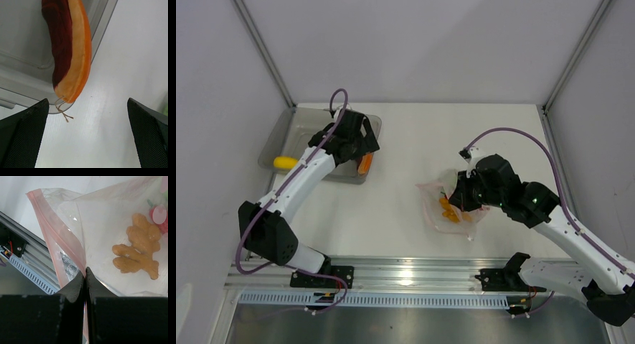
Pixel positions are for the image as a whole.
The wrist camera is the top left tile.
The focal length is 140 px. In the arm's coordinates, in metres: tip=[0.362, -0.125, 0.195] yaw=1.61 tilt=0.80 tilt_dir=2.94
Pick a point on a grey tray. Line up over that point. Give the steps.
Grey tray: at (11, 42)
Going straight down, the gripper lands at: (77, 90)
Error right in the image ≈ -0.119 m
Error up in the image ≈ 0.089 m
Image right, in the arm's axes = (cos(yaw), sin(yaw)) = (cos(1.61), sin(1.61)) = (-0.039, 0.999)
Image up, in the arm's axes = (-sin(yaw), cos(yaw)) = (-0.999, -0.039)
Move = error right × image right + error up × image up = -0.119 × (-0.039, 0.999) + 0.089 × (-0.999, -0.039) = (-0.084, -0.122) m
New position = tip + move = (0.362, -0.125) + (-0.084, -0.122) = (0.278, -0.247) m
Distance to move = √((-0.084)² + (-0.122)²) = 0.148 m
Already lined up (within 0.02 m)? 0.148 ≥ 0.02, so no
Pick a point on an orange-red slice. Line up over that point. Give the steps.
Orange-red slice: at (69, 49)
Going straight down, the gripper lands at: (77, 90)
Error right in the image ≈ -0.008 m
Error up in the image ≈ 0.064 m
Image right, in the arm's axes = (cos(yaw), sin(yaw)) = (cos(1.61), sin(1.61)) = (-0.039, 0.999)
Image up, in the arm's axes = (-sin(yaw), cos(yaw)) = (-0.999, -0.039)
Move = error right × image right + error up × image up = -0.008 × (-0.039, 0.999) + 0.064 × (-0.999, -0.039) = (-0.064, -0.010) m
New position = tip + move = (0.362, -0.125) + (-0.064, -0.010) = (0.298, -0.135) m
Distance to move = √((-0.064)² + (-0.010)²) = 0.065 m
Already lined up (within 0.02 m)? 0.065 ≥ 0.02, so no
